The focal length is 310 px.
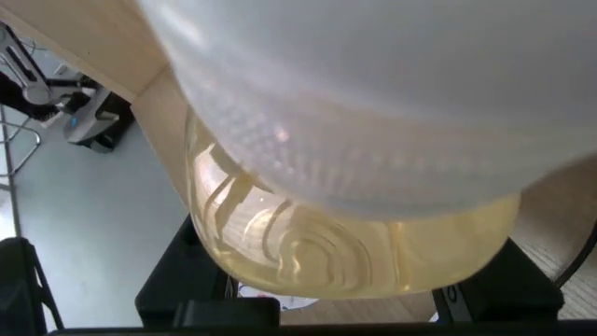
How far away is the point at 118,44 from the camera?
21.00 inches

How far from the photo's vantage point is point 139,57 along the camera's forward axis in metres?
0.565

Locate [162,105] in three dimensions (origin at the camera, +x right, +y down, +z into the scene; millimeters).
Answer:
(-261, -122, 589)

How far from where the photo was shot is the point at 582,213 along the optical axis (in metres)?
0.251

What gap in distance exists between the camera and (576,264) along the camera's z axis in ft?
0.782

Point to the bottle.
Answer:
(354, 187)

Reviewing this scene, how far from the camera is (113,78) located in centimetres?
56.4

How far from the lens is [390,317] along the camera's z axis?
278 mm

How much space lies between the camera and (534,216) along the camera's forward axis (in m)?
0.265

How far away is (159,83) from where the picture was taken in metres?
0.613

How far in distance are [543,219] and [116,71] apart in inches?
26.04

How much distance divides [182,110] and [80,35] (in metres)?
0.196

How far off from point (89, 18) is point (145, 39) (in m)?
0.087

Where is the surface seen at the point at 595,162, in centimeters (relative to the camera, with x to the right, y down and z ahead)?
(25.9, -0.5, 26.2)

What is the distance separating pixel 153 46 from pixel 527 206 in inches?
24.11
